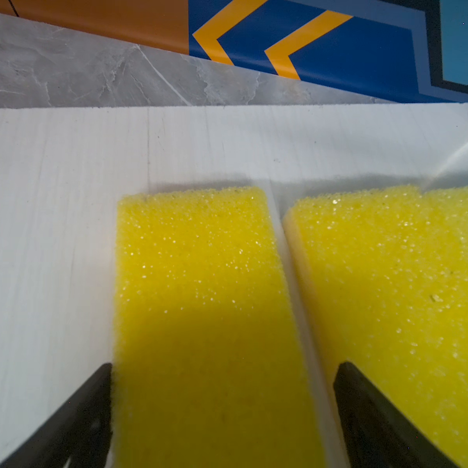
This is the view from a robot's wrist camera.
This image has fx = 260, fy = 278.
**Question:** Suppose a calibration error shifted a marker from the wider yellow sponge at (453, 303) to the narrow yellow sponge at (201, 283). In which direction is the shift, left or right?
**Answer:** Left

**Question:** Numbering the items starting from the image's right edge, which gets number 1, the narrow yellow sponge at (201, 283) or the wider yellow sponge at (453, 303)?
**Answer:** The wider yellow sponge

